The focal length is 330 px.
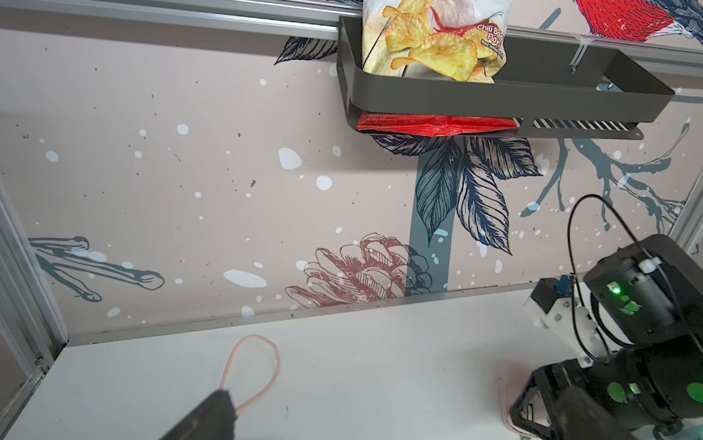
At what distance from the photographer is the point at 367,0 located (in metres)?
0.34

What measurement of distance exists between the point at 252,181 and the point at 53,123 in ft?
0.72

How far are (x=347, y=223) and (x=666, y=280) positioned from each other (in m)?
0.42

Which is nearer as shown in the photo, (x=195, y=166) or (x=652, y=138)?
(x=195, y=166)

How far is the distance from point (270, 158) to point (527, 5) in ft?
1.39

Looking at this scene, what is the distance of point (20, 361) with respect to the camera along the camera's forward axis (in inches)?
20.34

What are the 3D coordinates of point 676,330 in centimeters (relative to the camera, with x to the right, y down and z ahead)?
(24.0, 7.7, 21.7)

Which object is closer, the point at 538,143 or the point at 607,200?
the point at 538,143

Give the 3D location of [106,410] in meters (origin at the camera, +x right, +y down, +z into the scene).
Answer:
(-0.285, 0.210, 0.440)

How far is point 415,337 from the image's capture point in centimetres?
52.6

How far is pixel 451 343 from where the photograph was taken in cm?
51.7

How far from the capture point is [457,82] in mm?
303

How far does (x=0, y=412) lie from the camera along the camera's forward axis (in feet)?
1.61

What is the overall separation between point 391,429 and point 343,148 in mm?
359

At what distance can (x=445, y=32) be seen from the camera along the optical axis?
13.11 inches

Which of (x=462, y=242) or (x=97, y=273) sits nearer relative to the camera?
(x=97, y=273)

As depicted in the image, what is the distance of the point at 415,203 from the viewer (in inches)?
22.25

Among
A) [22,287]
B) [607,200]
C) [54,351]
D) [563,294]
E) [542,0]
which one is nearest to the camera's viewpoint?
[563,294]

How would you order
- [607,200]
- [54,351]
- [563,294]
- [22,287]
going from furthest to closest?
1. [607,200]
2. [54,351]
3. [22,287]
4. [563,294]

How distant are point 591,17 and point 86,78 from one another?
2.231ft

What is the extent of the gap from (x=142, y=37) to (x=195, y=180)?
0.544ft

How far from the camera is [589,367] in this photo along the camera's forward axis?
0.30 metres

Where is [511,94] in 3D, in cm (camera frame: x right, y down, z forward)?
(16.4, -12.0, 32.0)
